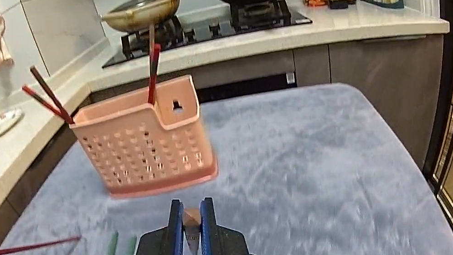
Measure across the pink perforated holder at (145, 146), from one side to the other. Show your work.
Real size ≈ 16.0 cm
Edge pixels: (128, 93), (158, 192)
Size in pixels = √((158 − 128)² + (192 − 93)²) = 103 px
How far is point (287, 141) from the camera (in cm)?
44.2
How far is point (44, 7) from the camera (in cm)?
88.4
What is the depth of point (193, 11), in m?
1.282
